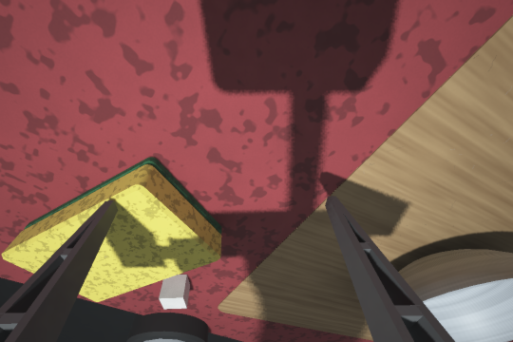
**Question:** remaining TCP advance to the bowl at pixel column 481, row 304?
**Answer:** 1.4 centimeters

**Question:** remaining TCP advance to the block at pixel column 175, row 292?
1: 2.5 centimeters
2: 4.6 centimeters
3: 1.3 centimeters
**Answer:** 3: 1.3 centimeters

**Question:** remaining TCP advance to the spot at pixel column 299, row 246?
1: 7.4 centimeters
2: 4.6 centimeters
3: 2.8 centimeters
**Answer:** 3: 2.8 centimeters

**Question:** remaining TCP advance to the spot at pixel column 247, row 72?
1: 4.5 centimeters
2: 7.2 centimeters
3: 2.8 centimeters
4: 11.5 centimeters
**Answer:** 3: 2.8 centimeters

**Question:** Is the tool tip left of the sponge at pixel column 137, row 236?
1: Yes
2: No
**Answer:** 2: No

**Question:** Where is the block at pixel column 175, row 292 left-right relative to the gripper fingers, and how far?
1: 4.4 centimeters left
2: 4.4 centimeters right
**Answer:** 1: 4.4 centimeters left

**Question:** The bowl: left or right of the hand?
1: left
2: right
**Answer:** 2: right

